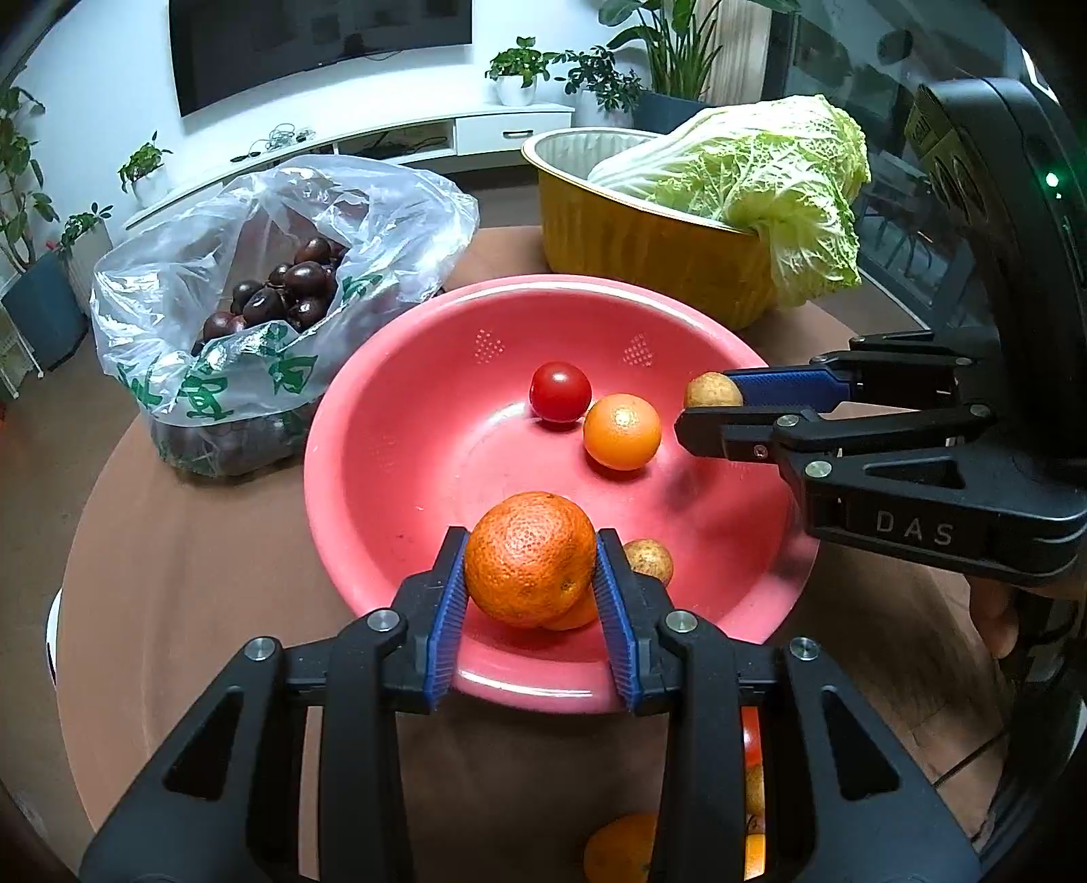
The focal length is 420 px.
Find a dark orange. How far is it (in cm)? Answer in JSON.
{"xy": [530, 557], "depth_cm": 9.6}
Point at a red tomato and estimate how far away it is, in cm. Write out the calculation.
Pixel: (559, 391)
Opposite edges: (560, 362), (560, 427)
Apparent size = 427 - 362 = 65 px
True size: about 3.2 cm
Distance = focal length * true size / apparent size = 420 * 3.2 / 65 = 20.7 cm
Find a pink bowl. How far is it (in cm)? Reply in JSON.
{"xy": [422, 381], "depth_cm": 18.9}
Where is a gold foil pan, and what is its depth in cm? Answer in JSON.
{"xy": [639, 238], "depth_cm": 22.5}
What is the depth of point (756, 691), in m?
0.062
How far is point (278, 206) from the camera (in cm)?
24.0
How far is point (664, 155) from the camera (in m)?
0.205
